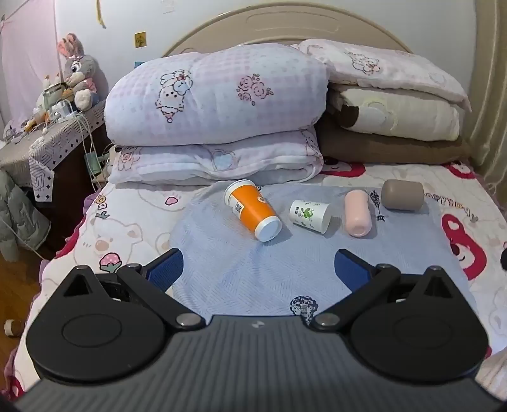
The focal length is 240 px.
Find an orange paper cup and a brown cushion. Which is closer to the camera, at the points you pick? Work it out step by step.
Orange paper cup: at (241, 196), depth ≈ 51.4 cm
Brown cushion: at (344, 145), depth ≈ 70.2 cm
Depths: 51.4 < 70.2
Closer to the camera: orange paper cup
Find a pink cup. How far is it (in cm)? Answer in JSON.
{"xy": [358, 219], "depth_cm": 46.4}
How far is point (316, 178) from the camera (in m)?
0.679
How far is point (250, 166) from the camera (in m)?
0.632
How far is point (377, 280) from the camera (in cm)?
7.8
